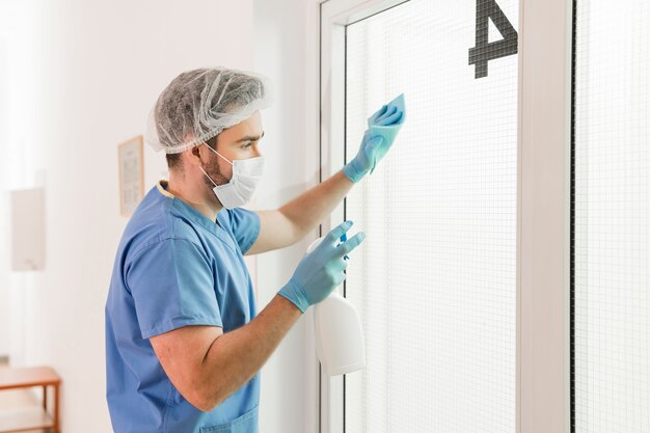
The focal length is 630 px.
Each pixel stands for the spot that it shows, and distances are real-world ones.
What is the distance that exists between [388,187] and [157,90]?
3.40 feet

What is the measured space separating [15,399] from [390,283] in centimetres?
337

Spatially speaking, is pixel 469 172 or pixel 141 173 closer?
pixel 469 172

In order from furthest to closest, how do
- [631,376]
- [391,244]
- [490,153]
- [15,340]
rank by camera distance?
[15,340] → [391,244] → [490,153] → [631,376]

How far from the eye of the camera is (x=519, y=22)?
3.43 feet

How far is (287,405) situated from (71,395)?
6.47 ft

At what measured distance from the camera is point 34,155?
413 centimetres

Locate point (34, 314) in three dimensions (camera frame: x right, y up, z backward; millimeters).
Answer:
(-1890, -635, -4090)

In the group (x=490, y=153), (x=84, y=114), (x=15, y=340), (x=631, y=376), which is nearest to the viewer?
(x=631, y=376)

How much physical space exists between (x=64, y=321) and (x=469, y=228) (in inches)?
105

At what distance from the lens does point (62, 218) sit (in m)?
3.36

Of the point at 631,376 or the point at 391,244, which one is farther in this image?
the point at 391,244

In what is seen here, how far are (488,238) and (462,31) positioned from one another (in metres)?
0.40

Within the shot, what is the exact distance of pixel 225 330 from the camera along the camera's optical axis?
1.23 m

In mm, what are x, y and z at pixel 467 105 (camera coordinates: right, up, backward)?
(271, 211, -1190)

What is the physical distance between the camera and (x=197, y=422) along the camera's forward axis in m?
1.20

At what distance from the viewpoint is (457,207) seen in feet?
3.96

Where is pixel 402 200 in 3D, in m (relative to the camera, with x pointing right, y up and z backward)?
(0.17, 0.03, -1.36)

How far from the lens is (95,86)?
9.02 feet

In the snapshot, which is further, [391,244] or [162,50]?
[162,50]

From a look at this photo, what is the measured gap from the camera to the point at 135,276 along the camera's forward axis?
112 centimetres

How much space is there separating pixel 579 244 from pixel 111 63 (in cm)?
210

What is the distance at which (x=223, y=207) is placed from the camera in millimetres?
1285
